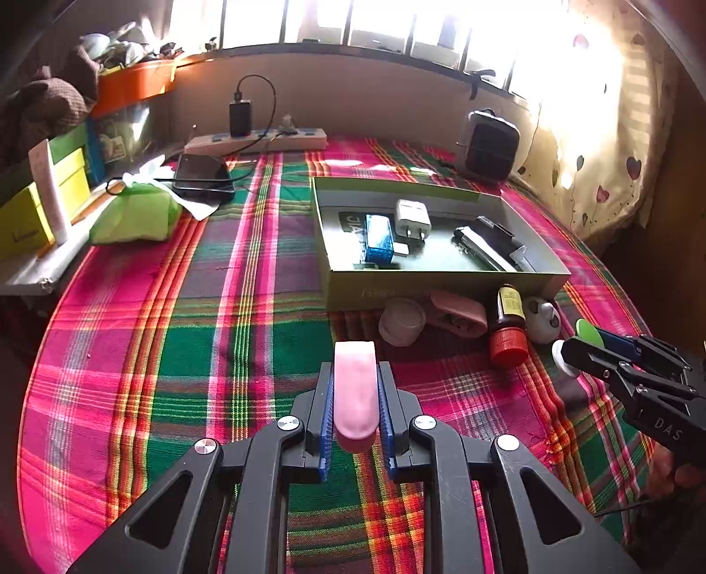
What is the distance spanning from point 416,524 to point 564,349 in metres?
0.140

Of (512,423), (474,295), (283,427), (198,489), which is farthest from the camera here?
(474,295)

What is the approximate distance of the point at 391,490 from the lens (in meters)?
0.111

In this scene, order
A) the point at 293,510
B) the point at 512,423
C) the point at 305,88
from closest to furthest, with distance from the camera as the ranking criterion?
1. the point at 293,510
2. the point at 512,423
3. the point at 305,88

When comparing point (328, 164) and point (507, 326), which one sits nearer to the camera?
point (507, 326)

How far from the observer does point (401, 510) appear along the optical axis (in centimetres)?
10.4

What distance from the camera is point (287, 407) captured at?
0.136 m

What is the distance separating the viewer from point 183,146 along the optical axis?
0.442 m

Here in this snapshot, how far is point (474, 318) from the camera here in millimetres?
168

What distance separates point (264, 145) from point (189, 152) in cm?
13.8

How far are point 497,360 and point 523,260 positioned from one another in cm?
17.3

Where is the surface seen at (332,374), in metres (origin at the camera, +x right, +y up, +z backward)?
(-0.008, -0.031, -0.112)

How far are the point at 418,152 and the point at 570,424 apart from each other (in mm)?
552

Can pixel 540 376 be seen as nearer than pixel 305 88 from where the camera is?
Yes

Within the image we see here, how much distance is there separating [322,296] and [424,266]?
94 mm

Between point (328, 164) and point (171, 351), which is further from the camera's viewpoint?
point (328, 164)

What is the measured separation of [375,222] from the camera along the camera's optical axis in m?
0.235

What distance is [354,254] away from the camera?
0.741 feet

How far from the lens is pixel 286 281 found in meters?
0.198

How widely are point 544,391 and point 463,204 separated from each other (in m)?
0.236

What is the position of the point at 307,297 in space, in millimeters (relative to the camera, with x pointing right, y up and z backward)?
(-31, 2, -190)

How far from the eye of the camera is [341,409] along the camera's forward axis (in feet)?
0.329

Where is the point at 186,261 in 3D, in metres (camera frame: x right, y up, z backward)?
(-0.142, 0.033, -0.200)
